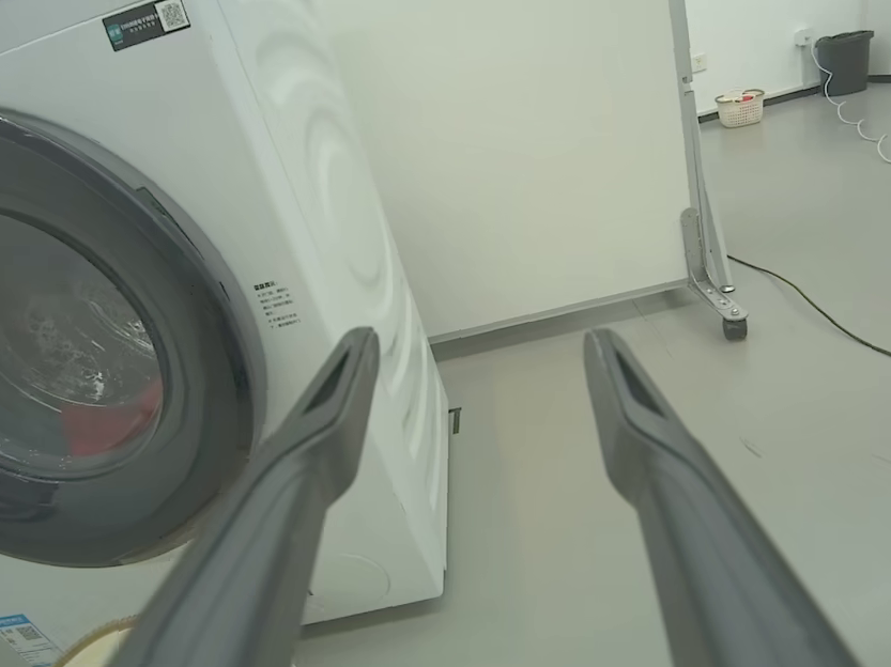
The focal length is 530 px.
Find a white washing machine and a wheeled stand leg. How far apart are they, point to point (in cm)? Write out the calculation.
White washing machine: at (140, 64), depth ≈ 38.9 cm
Wheeled stand leg: at (734, 313), depth ≈ 90.4 cm
Gap in the image plane ≈ 73.8 cm
Depth gap = 90.4 - 38.9 = 51.5 cm
Total distance = sqrt(gap in the image plane^2 + depth gap^2) = sqrt(73.8^2 + 51.5^2) = 90.0 cm
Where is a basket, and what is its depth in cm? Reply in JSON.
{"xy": [739, 102], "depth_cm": 217.2}
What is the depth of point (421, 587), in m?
0.594
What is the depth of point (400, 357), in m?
0.693
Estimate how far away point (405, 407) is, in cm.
66.0
